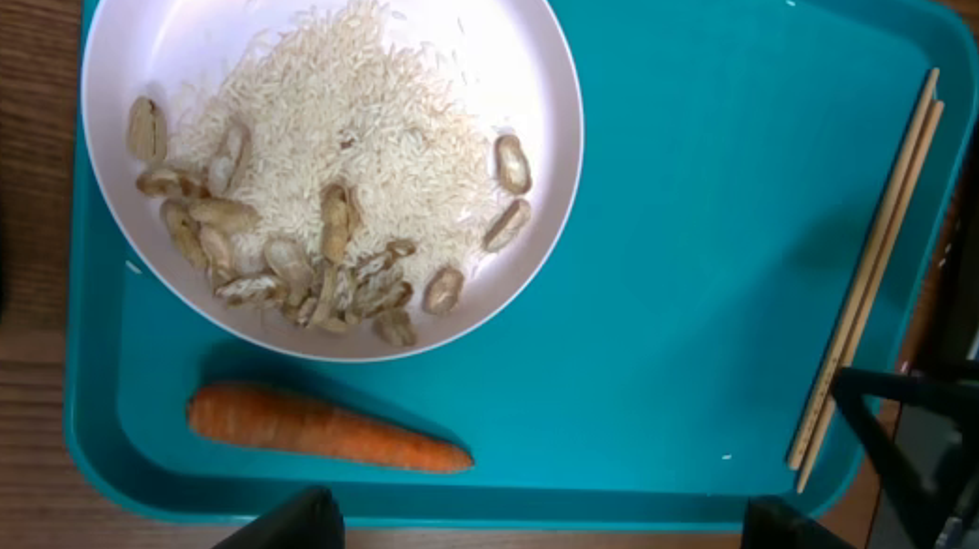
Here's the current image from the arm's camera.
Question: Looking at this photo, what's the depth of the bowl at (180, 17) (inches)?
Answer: 8.7 in.

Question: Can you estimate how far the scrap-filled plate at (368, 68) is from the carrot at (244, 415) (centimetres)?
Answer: 14.9 cm.

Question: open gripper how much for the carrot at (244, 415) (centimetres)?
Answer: 2.1 cm.

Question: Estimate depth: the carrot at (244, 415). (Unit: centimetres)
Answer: 24.7 cm.

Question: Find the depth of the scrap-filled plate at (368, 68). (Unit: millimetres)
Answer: 244 mm.

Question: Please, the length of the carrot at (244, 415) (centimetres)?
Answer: 11.8 cm.

